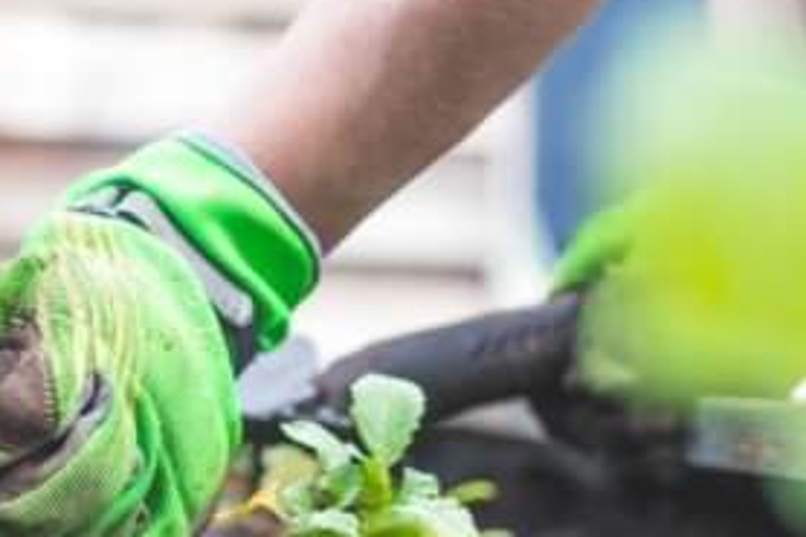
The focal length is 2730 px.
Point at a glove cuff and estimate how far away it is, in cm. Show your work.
Position in the image: (218, 230)
Endpoints: (131, 155), (300, 300)
Span in pixels = sqrt((300 - 131)^2 + (300 - 155)^2) = 223 px
True span: about 7.5 cm
Depth = focal length * true span / span in pixels = 2730 * 7.5 / 223 = 91.8 cm
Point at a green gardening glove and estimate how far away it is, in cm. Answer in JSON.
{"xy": [82, 396], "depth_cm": 85.6}
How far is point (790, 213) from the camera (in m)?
0.465
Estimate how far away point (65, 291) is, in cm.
86.3
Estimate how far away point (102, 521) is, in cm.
86.5
